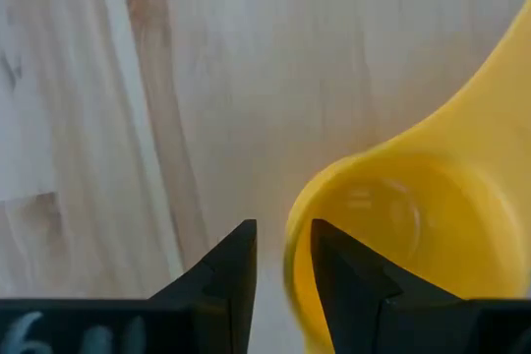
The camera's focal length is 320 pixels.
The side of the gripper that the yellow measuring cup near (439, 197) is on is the right.
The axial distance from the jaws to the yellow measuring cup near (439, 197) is 0.9 inches.
